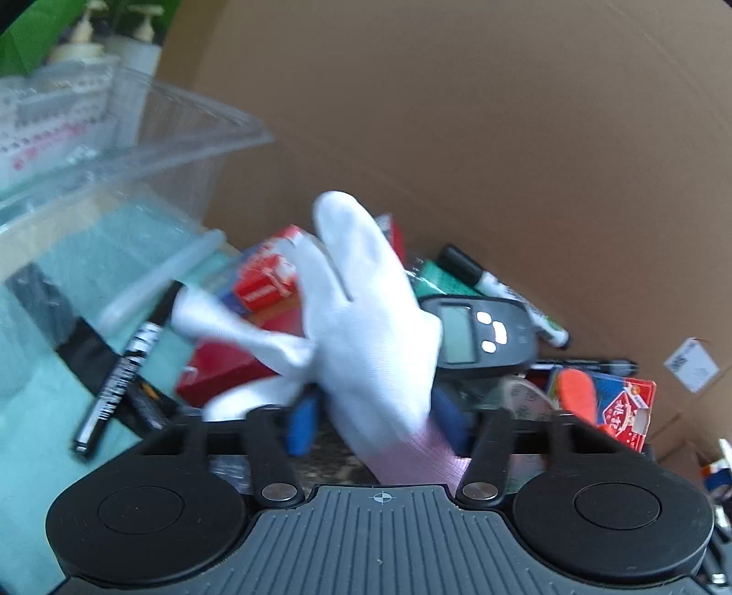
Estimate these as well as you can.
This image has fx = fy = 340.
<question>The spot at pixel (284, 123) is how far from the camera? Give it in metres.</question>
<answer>0.216 m</answer>
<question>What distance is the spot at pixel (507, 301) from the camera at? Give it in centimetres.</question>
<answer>19.5 cm</answer>
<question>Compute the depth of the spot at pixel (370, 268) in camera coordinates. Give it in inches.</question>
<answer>4.7 in</answer>
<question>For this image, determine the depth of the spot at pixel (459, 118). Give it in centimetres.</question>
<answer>18.9 cm</answer>
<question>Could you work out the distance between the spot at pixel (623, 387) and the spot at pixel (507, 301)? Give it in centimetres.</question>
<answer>12.9 cm</answer>
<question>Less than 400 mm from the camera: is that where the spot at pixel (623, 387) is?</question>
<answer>Yes</answer>
